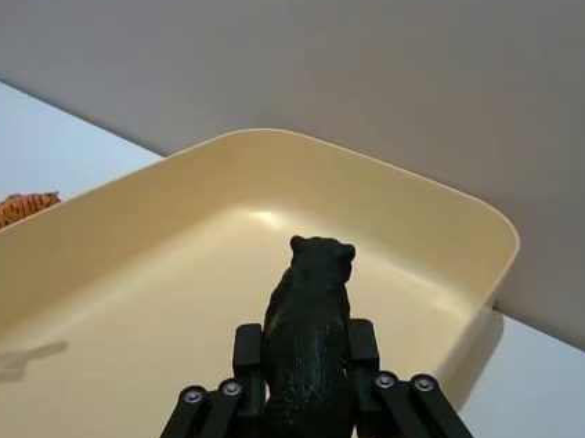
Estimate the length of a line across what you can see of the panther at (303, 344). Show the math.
Physical size ≈ 2.5 cm
Endpoints: (263, 345), (349, 344)
Apparent size = √((349 - 263)² + (345 - 344)²) = 86 px
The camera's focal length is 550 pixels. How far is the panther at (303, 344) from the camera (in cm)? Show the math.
Distance from the camera = focal length · physical size / apparent size = 550 · 2.5 / 86 = 16.0 cm
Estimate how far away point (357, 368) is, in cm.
15.6
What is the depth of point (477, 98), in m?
0.363
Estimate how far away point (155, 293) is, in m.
0.401
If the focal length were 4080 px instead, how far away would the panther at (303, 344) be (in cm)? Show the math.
Distance from the camera = focal length · physical size / apparent size = 4080 · 2.5 / 86 = 118.6 cm
